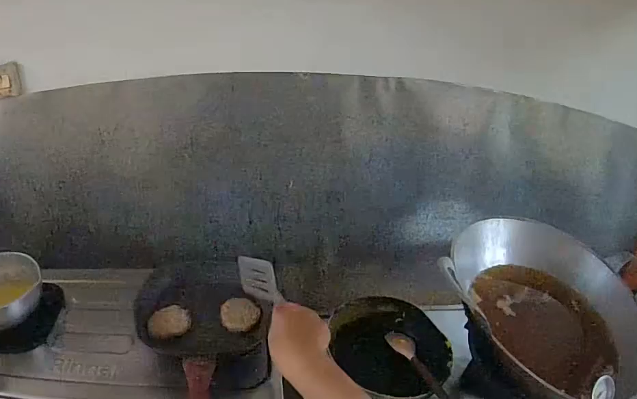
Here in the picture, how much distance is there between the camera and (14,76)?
0.71m

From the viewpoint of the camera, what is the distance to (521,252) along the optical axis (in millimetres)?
957

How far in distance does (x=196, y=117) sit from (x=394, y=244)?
1.980 ft

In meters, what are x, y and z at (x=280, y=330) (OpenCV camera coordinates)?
(-0.044, 0.162, 0.504)

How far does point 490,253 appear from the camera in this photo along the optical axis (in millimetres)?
900

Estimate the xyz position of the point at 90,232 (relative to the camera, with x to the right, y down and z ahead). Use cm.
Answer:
(-56.5, 7.4, 93.8)

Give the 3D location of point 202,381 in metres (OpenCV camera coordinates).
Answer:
(-0.161, 0.267, 0.559)

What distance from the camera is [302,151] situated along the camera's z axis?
976 mm

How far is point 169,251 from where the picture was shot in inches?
39.77

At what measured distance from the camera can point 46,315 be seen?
692 millimetres

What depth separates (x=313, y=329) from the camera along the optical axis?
1.660 ft

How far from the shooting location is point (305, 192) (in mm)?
1012

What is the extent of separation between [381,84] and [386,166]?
0.20 meters

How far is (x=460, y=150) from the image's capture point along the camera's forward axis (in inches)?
40.48
